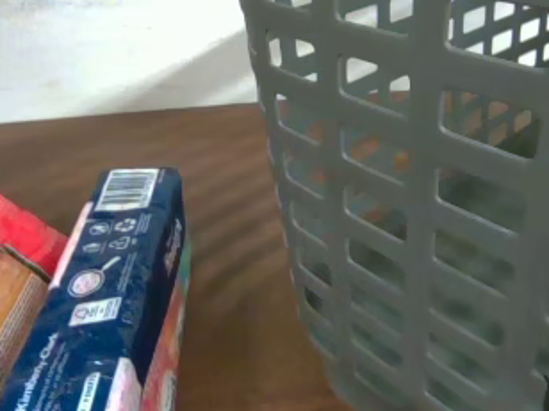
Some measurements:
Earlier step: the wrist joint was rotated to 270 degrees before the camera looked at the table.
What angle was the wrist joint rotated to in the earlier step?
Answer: 270 degrees
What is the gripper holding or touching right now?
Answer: No gripper can be seen in this photo, so it isn't clear that anything is being held or touched.
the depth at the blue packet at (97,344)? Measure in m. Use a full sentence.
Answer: In this image, the depth of the blue packet at (97,344) is roughly 0.234 metres.
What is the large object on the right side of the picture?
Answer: It is a grey plastic basket with rows of openings in its sides.
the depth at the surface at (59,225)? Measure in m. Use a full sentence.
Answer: The range from the camera to the surface at (59,225) is 0.440 metres.
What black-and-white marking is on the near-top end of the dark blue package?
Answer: A barcode
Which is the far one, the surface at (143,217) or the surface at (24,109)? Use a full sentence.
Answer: In terms of distance to the camera, between the surface at (143,217) and the surface at (24,109) the larger belongs to the surface at (24,109).
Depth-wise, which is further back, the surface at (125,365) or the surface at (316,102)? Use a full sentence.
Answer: Of the surface at (125,365) and the surface at (316,102), the one with the larger depth is the surface at (125,365).
